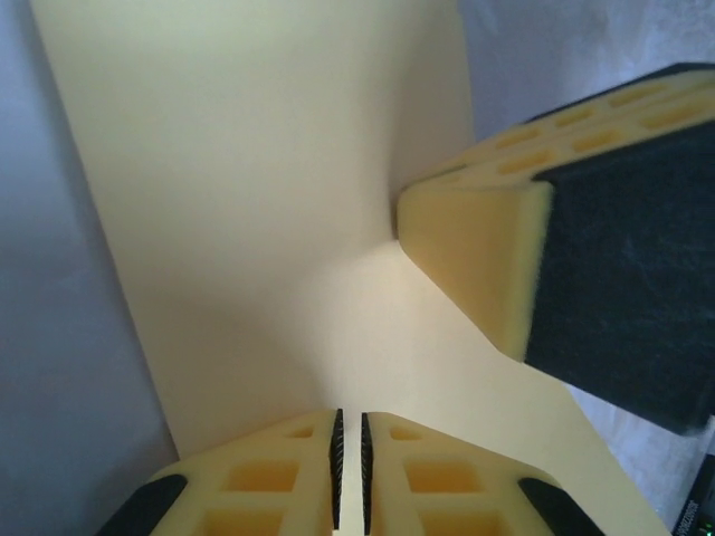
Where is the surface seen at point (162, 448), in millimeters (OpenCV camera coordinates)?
(-32, 30, 74)

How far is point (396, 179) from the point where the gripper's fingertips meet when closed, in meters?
0.058

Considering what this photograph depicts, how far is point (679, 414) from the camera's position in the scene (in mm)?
76

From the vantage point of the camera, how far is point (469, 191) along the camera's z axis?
0.079 meters

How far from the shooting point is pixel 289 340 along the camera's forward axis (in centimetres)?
8.9

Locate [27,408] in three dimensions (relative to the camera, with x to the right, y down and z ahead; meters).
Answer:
(-0.045, 0.019, 0.061)

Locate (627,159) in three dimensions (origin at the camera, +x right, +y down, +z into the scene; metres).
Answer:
(0.039, -0.016, 0.061)

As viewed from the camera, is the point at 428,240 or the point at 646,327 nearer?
the point at 646,327

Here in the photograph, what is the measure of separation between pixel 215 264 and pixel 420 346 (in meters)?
0.061

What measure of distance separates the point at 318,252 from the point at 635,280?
2.23 inches

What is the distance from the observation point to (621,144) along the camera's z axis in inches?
2.58

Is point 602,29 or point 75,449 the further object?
point 602,29

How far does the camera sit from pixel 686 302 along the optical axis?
0.067m

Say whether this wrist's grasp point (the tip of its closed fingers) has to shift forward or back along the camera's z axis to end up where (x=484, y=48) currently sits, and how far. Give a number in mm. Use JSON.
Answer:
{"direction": "forward", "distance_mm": 30}

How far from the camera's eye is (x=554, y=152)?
0.263ft

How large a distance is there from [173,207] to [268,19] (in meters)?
0.039

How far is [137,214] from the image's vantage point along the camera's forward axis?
0.224ft

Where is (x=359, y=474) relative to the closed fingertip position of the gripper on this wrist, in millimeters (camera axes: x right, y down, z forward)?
(1, 14, 12)

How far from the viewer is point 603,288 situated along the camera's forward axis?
2.77 inches

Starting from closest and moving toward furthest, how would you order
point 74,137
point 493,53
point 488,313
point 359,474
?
point 74,137 < point 488,313 < point 359,474 < point 493,53

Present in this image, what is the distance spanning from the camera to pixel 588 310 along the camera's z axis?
7.3 centimetres

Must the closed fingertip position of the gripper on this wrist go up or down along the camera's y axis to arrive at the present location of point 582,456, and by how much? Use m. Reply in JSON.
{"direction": "down", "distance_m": 0.051}

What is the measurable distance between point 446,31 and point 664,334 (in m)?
0.087

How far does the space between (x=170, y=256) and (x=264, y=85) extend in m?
0.035

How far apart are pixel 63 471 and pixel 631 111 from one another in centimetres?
11.4

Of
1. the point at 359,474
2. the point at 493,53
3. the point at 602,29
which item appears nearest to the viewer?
the point at 359,474

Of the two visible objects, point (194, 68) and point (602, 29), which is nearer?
point (194, 68)
